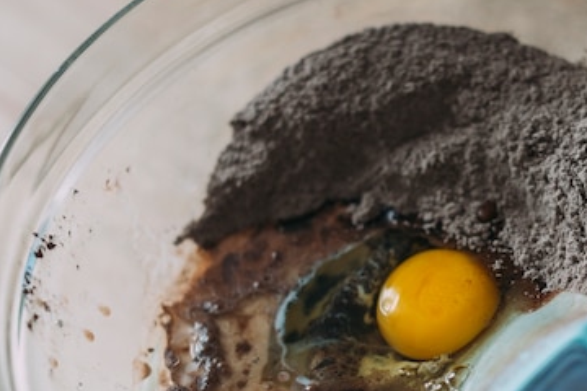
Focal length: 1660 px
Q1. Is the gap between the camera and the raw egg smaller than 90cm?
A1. Yep.

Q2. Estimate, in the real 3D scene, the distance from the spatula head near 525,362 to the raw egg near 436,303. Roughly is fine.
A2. 6cm.

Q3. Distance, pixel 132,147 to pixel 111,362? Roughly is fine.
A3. 8cm.

